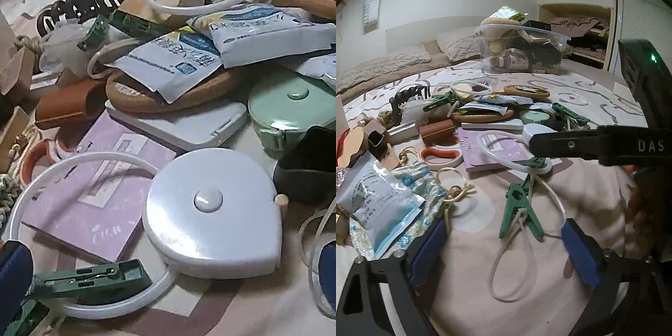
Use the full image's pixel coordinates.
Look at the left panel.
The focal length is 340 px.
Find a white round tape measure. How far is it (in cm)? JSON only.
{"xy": [212, 214], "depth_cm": 11.7}
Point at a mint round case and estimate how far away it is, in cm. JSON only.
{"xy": [294, 103], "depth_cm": 14.4}
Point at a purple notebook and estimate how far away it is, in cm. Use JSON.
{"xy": [96, 191], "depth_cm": 16.4}
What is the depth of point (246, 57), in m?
0.152
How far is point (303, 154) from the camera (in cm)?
11.4
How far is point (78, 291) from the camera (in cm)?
11.5
